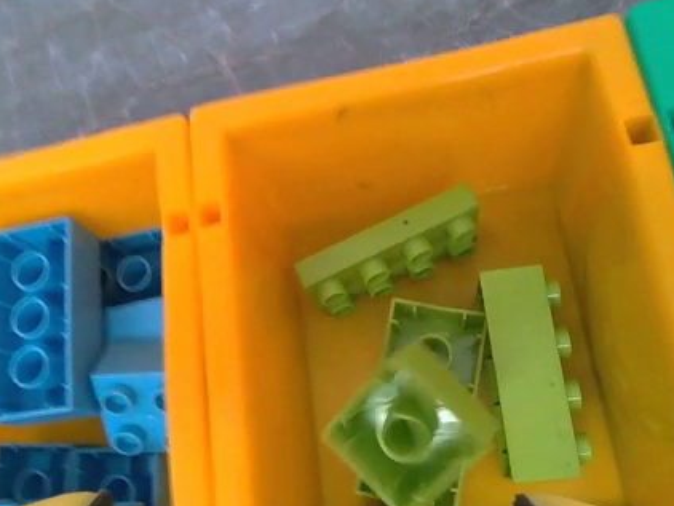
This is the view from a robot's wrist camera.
1. Which way does the small blue lego at (43, 294) slide in the picture if it's pulled toward the lime green brick at (406, 245), right or left?
Right
2. To shift a zoomed-in viewing window from the small blue lego at (43, 294) over to the lime green brick at (406, 245), would the window move left or right?
Right
